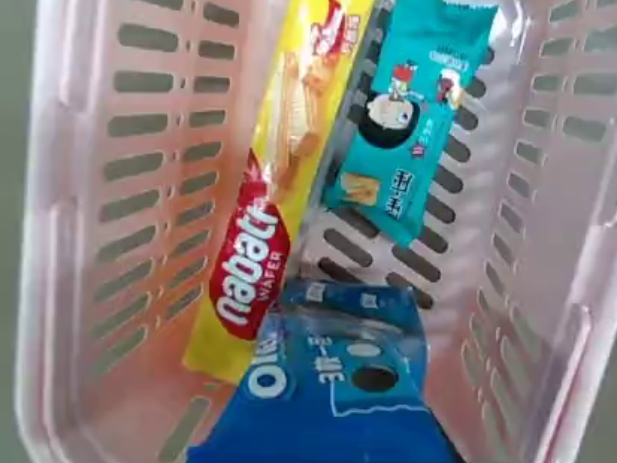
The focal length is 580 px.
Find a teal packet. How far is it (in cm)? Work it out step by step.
Pixel: (435, 41)
Endpoints: (370, 220), (448, 3)
Apparent size = sqrt((448 - 370)^2 + (220 - 3)^2) = 231 px
Physical size: about 11.6 cm
Distance = focal length * physical size / apparent size = 580 * 11.6 / 231 = 29.1 cm
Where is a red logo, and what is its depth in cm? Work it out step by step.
Pixel: (253, 257)
Endpoints: (225, 239), (286, 258)
Apparent size = sqrt((286 - 225)^2 + (258 - 239)^2) = 64 px
Physical size: about 2.8 cm
Distance = focal length * physical size / apparent size = 580 * 2.8 / 64 = 25.4 cm
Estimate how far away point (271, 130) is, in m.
0.235
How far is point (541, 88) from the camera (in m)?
0.278
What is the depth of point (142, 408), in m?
0.254
